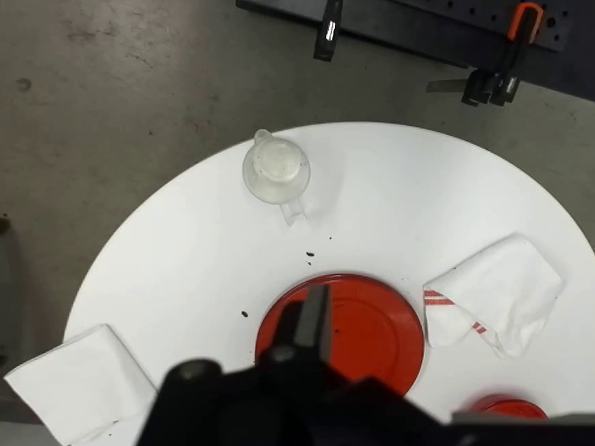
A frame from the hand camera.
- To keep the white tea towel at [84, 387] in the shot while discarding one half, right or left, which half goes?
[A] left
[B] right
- [B]
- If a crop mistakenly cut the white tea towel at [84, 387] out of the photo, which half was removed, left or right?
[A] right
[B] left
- [B]
